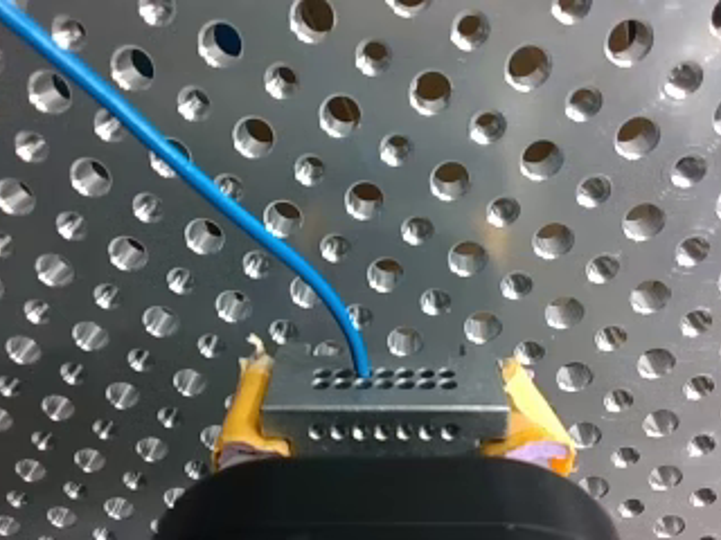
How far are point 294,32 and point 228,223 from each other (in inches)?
1.84

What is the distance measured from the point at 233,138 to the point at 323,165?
0.021 metres

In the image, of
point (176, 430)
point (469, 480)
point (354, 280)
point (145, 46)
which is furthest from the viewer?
point (176, 430)

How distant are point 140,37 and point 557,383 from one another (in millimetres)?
129

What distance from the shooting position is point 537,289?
6.47 inches

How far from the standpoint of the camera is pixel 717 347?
16.8 centimetres

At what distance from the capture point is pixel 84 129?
0.154 meters

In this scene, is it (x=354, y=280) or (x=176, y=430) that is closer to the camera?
(x=354, y=280)

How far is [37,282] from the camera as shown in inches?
6.83

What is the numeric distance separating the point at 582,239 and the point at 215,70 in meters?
0.090

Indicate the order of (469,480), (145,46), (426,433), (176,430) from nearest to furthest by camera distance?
(469,480) → (426,433) → (145,46) → (176,430)

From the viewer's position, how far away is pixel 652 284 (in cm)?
16.6

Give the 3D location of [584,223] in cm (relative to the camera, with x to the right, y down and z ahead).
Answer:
(5.1, -1.1, 15.6)

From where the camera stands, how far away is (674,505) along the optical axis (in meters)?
0.193

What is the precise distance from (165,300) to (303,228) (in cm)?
4.2

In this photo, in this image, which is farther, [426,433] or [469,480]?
[426,433]

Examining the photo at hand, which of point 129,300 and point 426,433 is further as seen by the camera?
point 129,300

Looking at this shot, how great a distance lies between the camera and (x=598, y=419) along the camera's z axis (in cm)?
18.1

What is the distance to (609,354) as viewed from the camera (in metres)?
0.171

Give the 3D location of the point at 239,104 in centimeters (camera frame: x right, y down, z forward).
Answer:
(-2.6, -3.6, 14.9)

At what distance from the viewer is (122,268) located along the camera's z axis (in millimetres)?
170

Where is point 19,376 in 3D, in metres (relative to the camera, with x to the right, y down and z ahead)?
(-0.094, 0.029, 0.188)

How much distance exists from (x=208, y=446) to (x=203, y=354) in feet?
0.107
